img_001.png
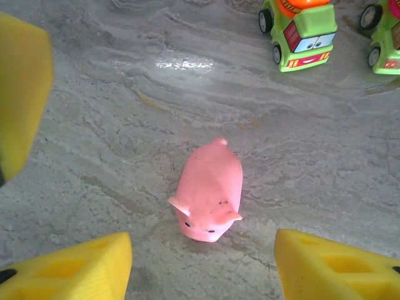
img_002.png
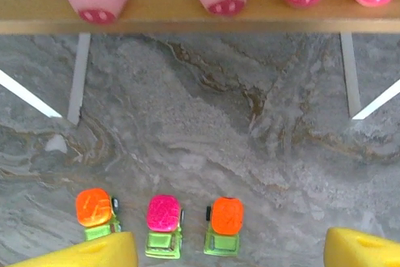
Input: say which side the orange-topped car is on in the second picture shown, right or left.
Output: Left
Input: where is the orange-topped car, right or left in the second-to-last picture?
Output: Right
